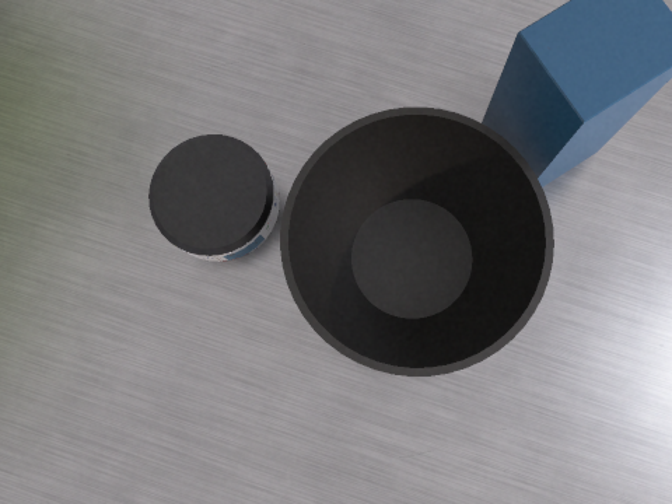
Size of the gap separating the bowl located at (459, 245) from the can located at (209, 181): 0.03 m
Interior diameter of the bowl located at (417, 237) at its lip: 0.15 m
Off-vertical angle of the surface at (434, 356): 17 degrees
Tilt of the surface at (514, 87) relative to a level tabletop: 90 degrees
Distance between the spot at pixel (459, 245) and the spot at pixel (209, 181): 0.18 m
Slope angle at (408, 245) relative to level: 0 degrees
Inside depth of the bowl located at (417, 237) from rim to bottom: 0.08 m
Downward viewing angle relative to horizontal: 80 degrees
